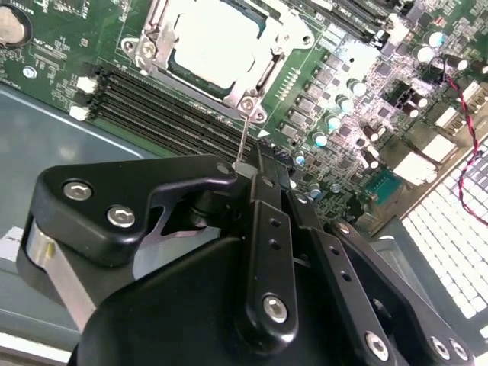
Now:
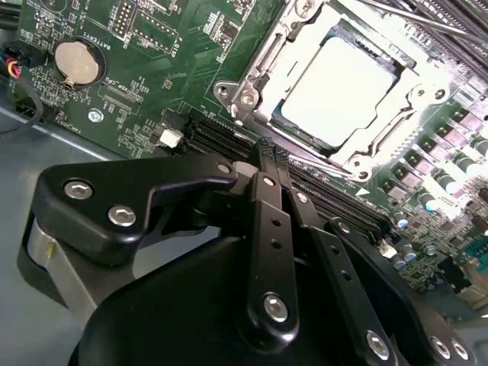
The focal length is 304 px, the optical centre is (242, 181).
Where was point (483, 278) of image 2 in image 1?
[380, 210]
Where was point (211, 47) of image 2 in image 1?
[113, 9]
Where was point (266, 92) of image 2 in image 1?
[160, 43]
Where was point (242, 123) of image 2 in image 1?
[147, 73]
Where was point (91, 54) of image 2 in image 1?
[17, 17]
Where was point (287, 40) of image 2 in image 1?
out of view
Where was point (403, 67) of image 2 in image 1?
[266, 16]
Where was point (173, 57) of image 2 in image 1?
[85, 19]
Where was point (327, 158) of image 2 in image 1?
[222, 100]
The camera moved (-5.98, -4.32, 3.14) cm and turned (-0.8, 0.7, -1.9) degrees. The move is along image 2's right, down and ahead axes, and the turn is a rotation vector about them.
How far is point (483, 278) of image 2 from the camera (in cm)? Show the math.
Same point in image 1: (380, 210)
Lens distortion: small
With the camera's turn undone = (380, 210) rotated by (0.8, -0.7, 1.9) degrees = (374, 210)
Parallax in x = 374 − 483 = -109 px
Pixels from centre = 374 − 242 = 132 px
Depth = (focal length × move right − pixels from centre × move ahead) / parallax = (304 × (-5.98) − 132 × 3.14) / (-109) = (-1817.92 − 414.48) / (-109) = -2232.4 / (-109) = 20.5 cm
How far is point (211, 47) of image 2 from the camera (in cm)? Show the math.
Same point in image 1: (113, 9)
Lens distortion: small
With the camera's turn undone = (113, 9) rotated by (0.8, -0.7, 1.9) degrees = (113, -2)
Parallax in x = 113 − 211 = -98 px
Pixels from centre = 113 − 242 = -129 px
Depth = (focal length × move right − pixels from centre × move ahead) / parallax = (304 × (-5.98) − (-129) × 3.14) / (-98) = (-1817.92 − (-405.06)) / (-98) = -1412.86 / (-98) = 14.4 cm
